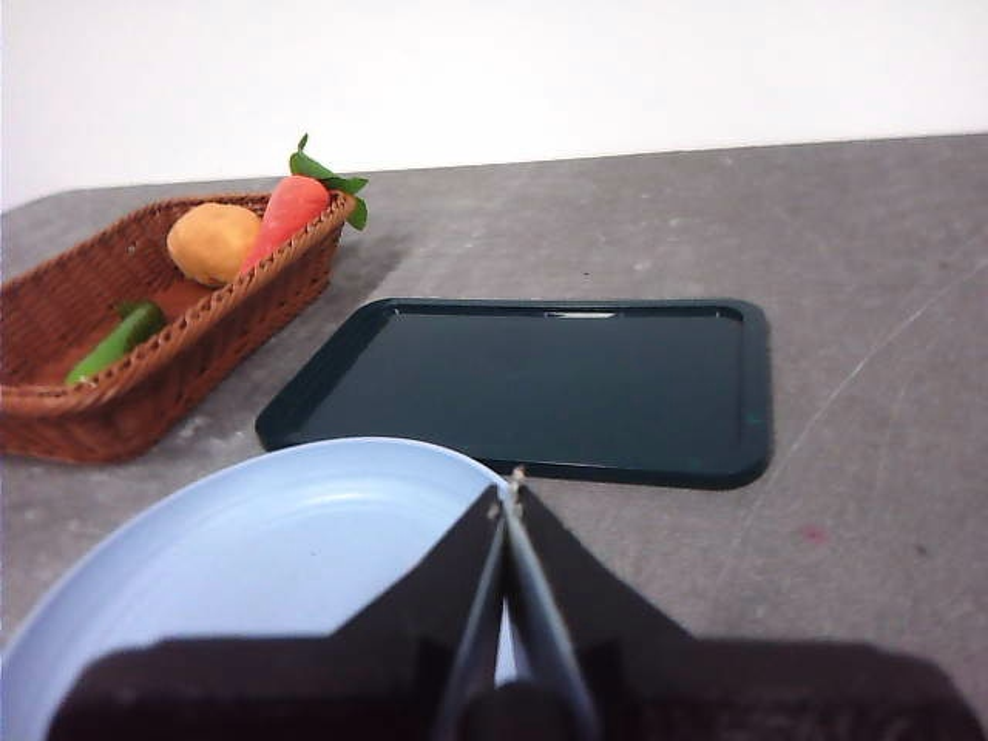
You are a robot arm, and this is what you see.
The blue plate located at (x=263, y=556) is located 0.21 meters from the end effector's fingertips.
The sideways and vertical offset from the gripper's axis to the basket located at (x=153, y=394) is 0.19 meters to the left and 0.07 meters down.
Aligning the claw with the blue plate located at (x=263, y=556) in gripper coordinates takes 0.11 meters to the left and 0.12 meters down.
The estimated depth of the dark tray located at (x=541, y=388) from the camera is 0.38 meters.
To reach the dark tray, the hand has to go right.
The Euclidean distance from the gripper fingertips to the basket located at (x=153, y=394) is 0.30 meters.
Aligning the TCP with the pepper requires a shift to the left.
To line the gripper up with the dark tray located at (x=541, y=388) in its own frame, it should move 0.02 meters to the right and 0.07 meters down.
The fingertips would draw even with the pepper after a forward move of 0.27 meters.
